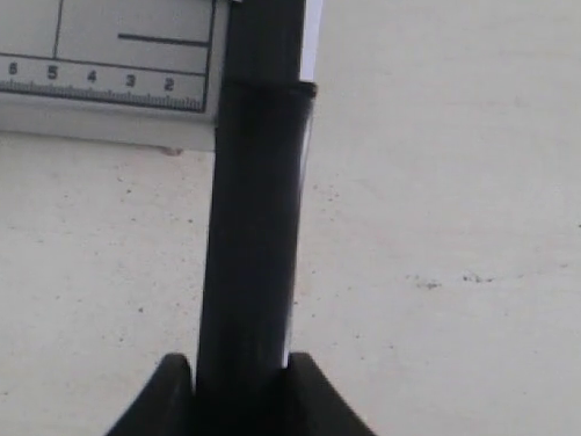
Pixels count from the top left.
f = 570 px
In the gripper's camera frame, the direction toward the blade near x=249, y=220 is up.
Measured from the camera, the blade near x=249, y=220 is 104 mm away.
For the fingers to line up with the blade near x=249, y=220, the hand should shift 3 mm right.
